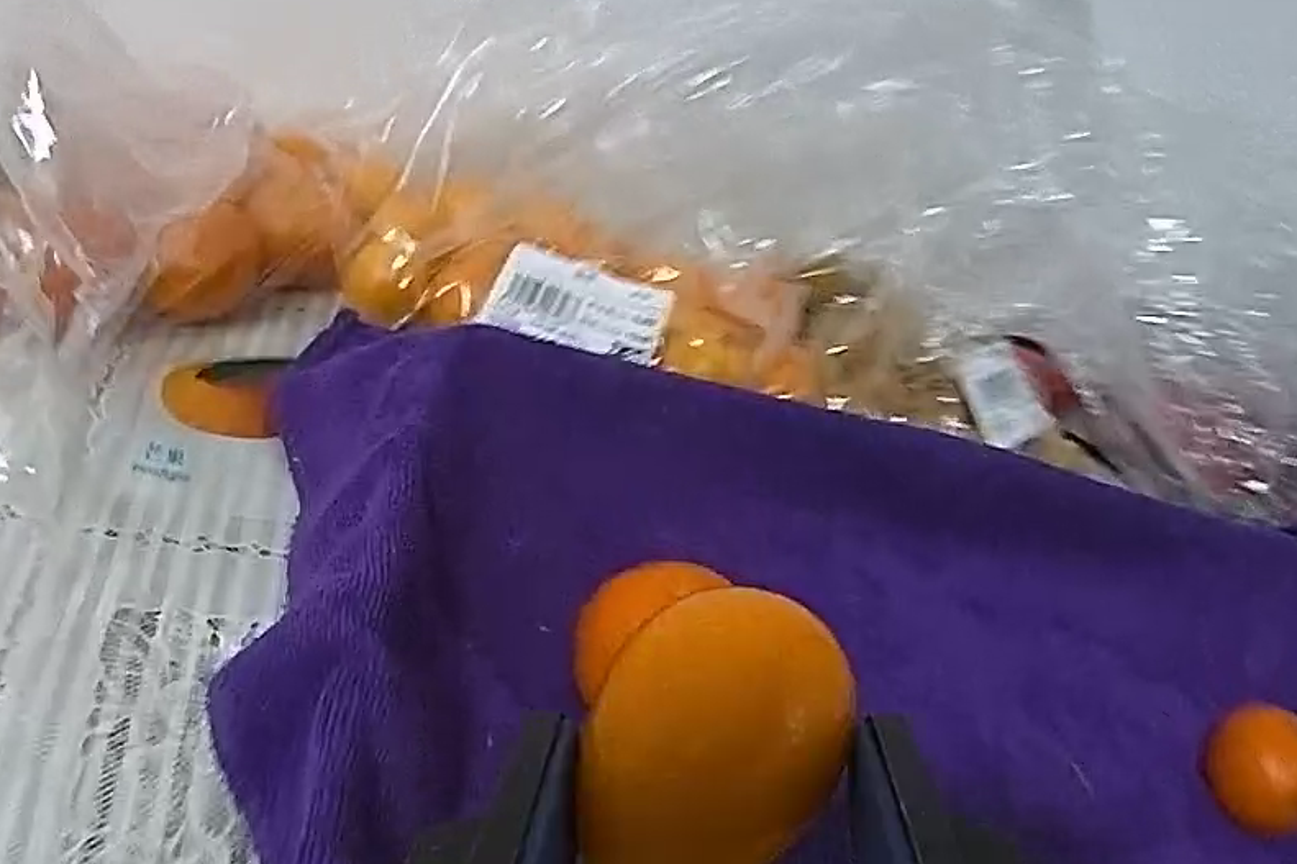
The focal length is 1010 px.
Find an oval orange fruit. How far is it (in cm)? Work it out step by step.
Pixel: (715, 733)
Endpoints: (604, 681), (810, 819)
Size in the image = √((810 - 604)² + (819 - 681)²) = 248 px
Real size ≈ 2.9 cm
Depth = focal length × real size / size in the image = 1010 × 2.9 / 248 = 11.8 cm
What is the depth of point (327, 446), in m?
0.253
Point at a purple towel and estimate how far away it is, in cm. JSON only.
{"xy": [1061, 636], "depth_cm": 30.7}
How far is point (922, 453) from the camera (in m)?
0.308
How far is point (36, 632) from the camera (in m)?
0.188
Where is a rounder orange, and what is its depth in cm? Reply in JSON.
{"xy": [1271, 777], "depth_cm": 25.0}
